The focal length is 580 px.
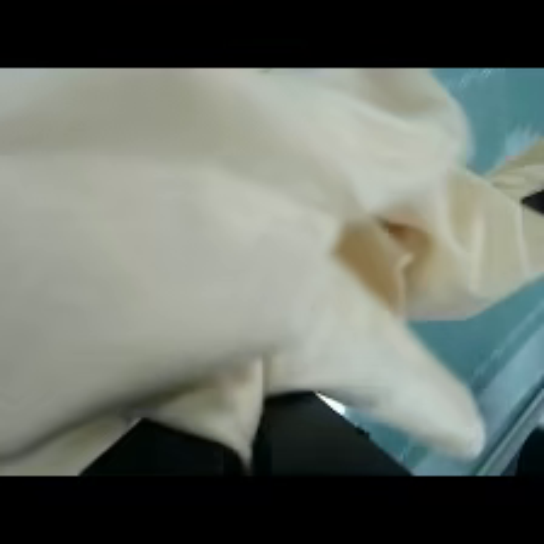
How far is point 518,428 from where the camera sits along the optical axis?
0.545 m

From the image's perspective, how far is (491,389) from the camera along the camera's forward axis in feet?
1.716

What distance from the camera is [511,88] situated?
541 millimetres

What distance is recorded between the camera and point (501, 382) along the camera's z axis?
21.07 inches

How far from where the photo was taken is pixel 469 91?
0.495 meters

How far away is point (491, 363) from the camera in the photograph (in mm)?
525

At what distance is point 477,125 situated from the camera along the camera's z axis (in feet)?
1.646

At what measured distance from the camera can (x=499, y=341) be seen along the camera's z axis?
1.750ft
